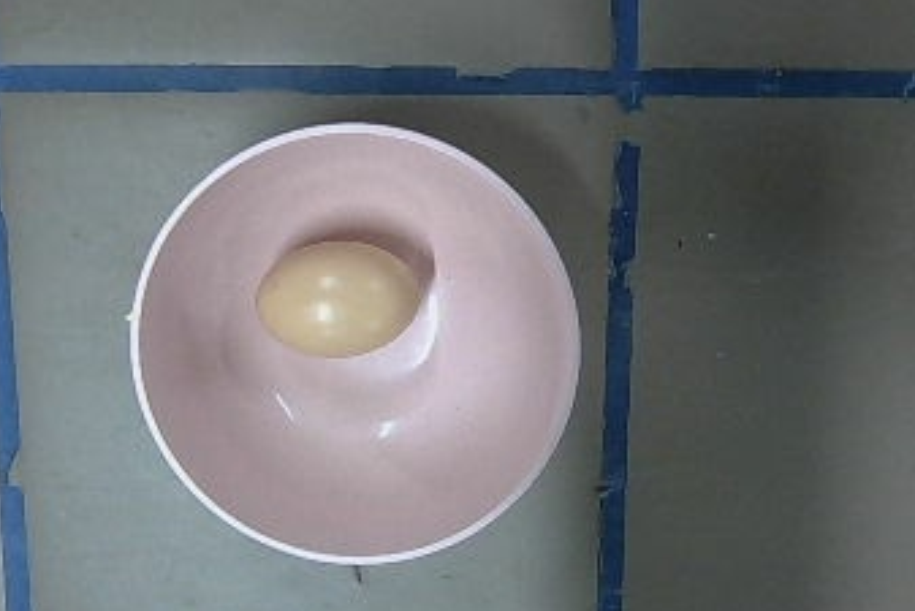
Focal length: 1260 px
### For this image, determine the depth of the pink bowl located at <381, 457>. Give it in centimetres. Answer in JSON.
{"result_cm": 47.6}

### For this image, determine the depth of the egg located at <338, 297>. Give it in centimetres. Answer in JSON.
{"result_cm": 44.6}

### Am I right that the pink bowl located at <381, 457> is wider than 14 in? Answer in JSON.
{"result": false}

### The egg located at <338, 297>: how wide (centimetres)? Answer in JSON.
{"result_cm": 4.1}

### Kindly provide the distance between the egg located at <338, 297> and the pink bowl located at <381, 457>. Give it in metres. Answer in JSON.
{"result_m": 0.067}

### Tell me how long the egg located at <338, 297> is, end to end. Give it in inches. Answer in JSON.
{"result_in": 2.3}

